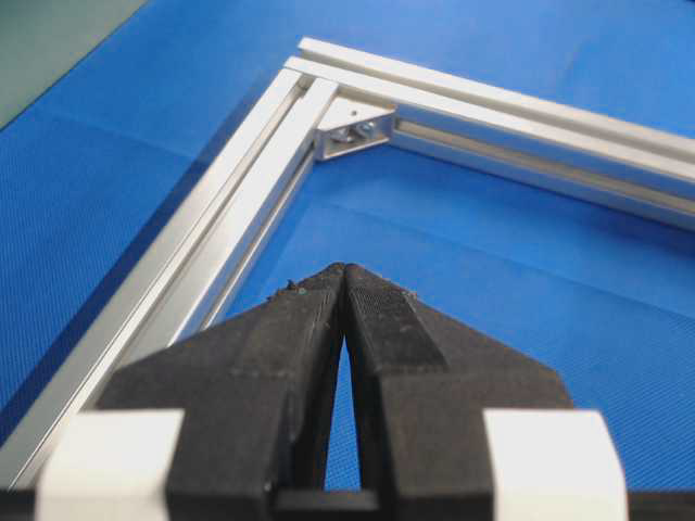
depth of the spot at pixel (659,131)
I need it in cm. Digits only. 32.3
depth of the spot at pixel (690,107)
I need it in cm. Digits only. 38.5
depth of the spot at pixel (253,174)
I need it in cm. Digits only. 28.9
